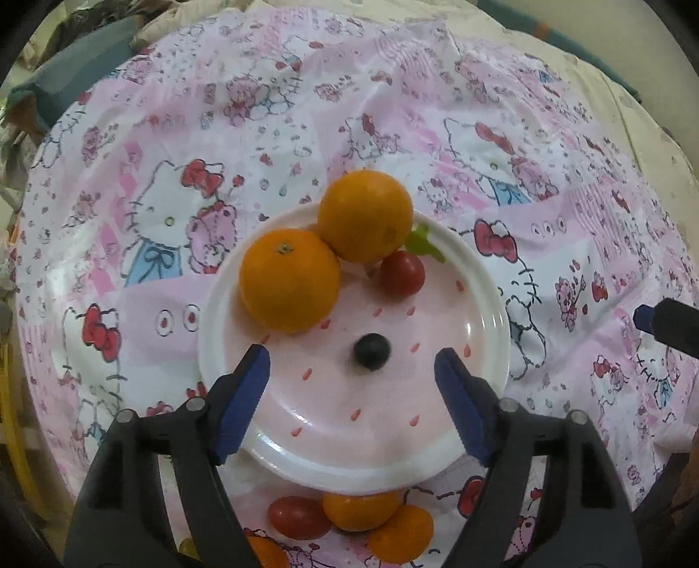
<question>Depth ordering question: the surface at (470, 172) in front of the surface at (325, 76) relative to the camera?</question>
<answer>yep</answer>
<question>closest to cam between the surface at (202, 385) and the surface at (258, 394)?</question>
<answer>surface at (258, 394)</answer>
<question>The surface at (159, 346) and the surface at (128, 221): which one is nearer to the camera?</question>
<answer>surface at (159, 346)</answer>
